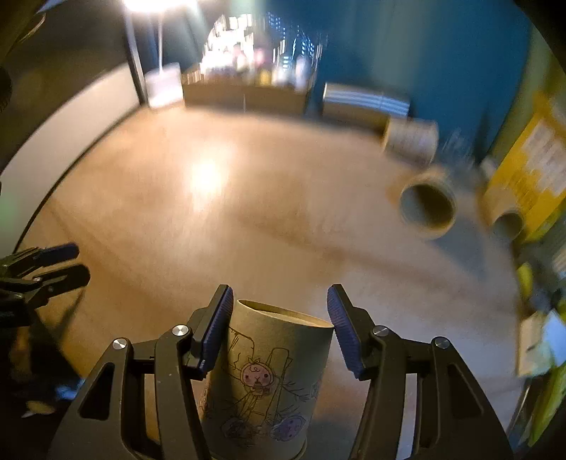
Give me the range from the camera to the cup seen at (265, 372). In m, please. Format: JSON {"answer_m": 0.081}
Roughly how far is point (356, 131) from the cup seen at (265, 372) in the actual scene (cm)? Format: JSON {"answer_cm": 39.2}
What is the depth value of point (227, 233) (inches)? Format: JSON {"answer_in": 8.8}
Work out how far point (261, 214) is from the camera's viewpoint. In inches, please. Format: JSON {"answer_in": 9.4}
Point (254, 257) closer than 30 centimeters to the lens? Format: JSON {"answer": true}
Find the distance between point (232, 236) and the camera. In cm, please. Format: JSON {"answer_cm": 22.1}
